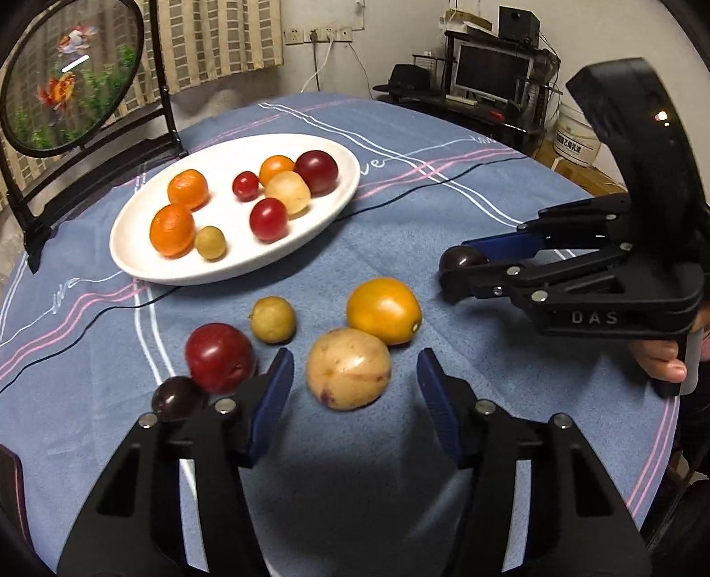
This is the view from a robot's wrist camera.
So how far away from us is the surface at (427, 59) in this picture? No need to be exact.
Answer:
~104 cm
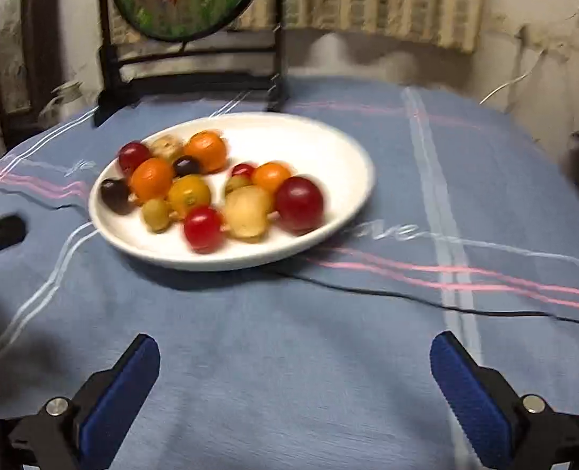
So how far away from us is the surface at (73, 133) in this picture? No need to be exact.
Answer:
~47 cm
